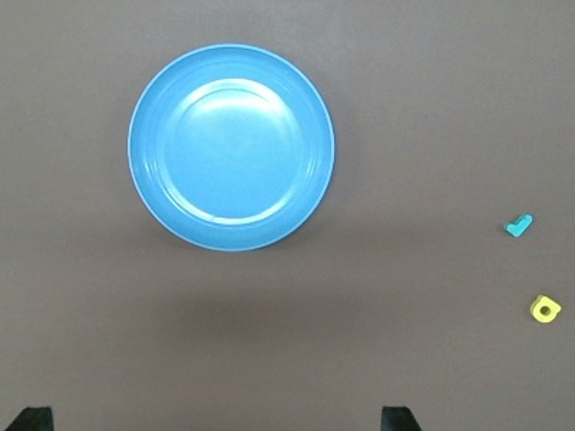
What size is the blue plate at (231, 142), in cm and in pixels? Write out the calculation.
Actual span ≈ 19.6 cm
Opposite edges: (128, 147), (333, 147)
Apparent span = 333 - 128 = 205 px
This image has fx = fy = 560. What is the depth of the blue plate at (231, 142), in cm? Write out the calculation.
Depth = focal length * actual span / apparent span = 560 * 19.6 / 205 = 53.5 cm
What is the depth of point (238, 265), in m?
0.571
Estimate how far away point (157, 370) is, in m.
0.592
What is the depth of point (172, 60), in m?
0.539
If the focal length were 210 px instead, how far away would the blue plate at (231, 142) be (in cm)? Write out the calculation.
Depth = focal length * actual span / apparent span = 210 * 19.6 / 205 = 20.1 cm
